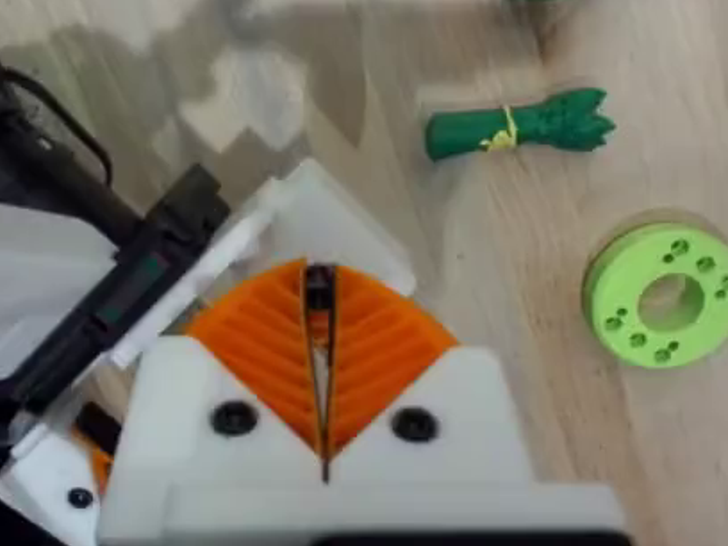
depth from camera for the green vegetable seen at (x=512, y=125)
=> Close to 35.9 centimetres.
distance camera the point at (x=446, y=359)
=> That's 13.8 centimetres.
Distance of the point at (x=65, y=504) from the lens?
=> Roughly 24.1 centimetres.
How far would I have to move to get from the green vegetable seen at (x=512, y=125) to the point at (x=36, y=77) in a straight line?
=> It's about 27.0 centimetres.
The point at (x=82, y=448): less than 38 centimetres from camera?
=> Yes
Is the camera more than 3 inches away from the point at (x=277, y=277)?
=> Yes
